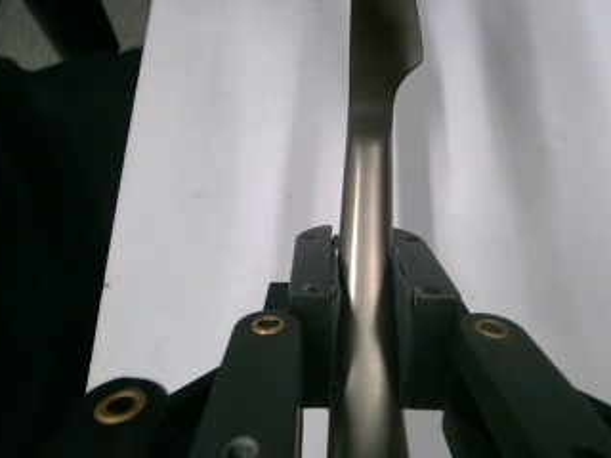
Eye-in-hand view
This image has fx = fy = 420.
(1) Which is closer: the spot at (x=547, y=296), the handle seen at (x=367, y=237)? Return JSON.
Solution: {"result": "handle seen at (x=367, y=237)"}
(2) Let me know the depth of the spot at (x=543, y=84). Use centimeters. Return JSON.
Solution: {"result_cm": 16.7}
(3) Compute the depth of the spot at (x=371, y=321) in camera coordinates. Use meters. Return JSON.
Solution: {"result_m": 0.085}
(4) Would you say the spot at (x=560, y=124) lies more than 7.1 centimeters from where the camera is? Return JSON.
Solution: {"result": true}
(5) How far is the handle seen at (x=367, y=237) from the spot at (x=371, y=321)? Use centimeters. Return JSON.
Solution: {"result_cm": 2.1}
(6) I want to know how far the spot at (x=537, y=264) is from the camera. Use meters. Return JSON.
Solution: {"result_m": 0.143}
